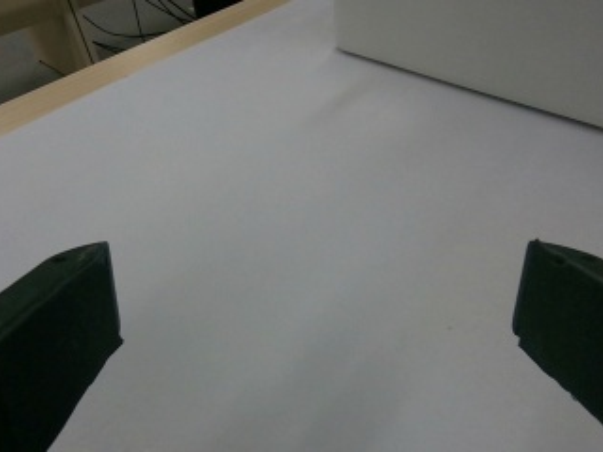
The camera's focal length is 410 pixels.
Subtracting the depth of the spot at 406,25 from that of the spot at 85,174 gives -5.8 cm.
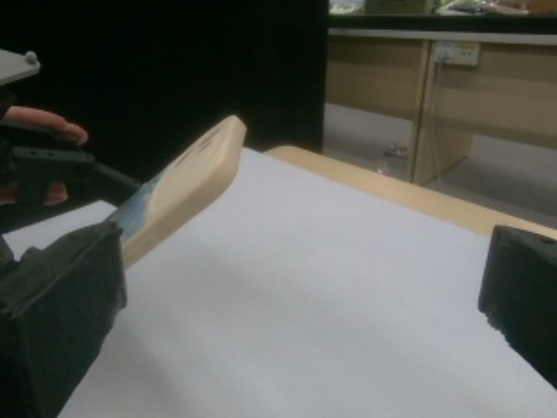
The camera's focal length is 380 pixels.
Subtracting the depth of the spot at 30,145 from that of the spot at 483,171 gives 176.4 cm.
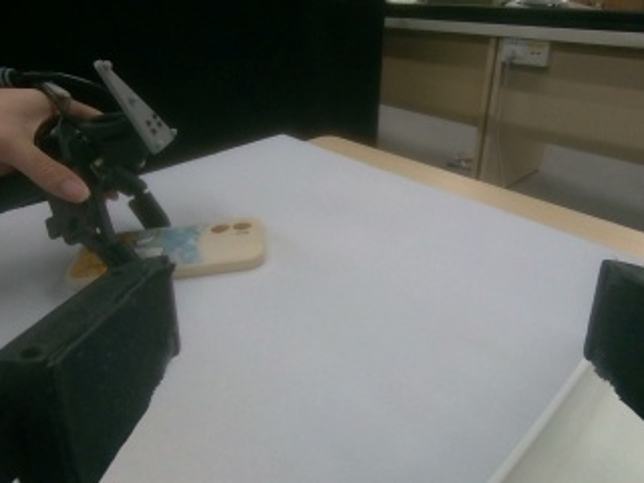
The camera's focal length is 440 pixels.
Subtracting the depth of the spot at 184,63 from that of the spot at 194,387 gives -72.9 cm.
